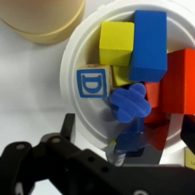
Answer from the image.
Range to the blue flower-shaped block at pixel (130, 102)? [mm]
186 mm
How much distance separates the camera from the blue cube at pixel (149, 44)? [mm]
170 mm
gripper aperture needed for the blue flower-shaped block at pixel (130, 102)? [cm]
3.2 cm
